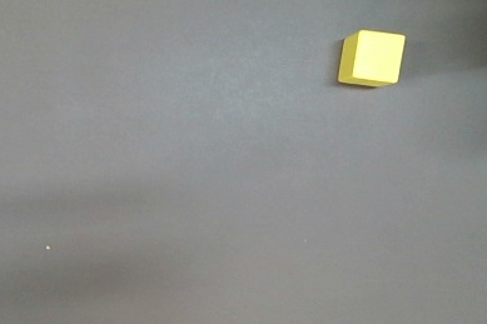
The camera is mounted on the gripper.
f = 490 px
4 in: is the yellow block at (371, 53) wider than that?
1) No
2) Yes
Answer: 1
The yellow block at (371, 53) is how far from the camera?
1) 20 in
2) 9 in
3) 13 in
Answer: 1
